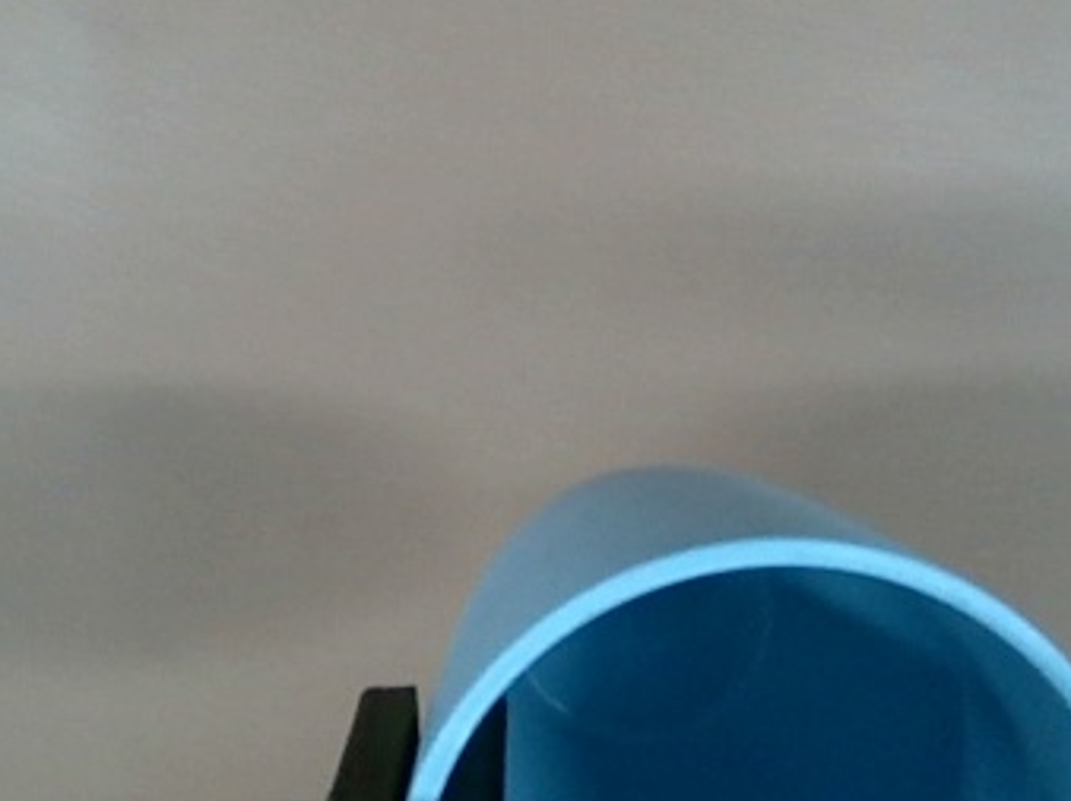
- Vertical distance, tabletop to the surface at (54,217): 0.0 centimeters.
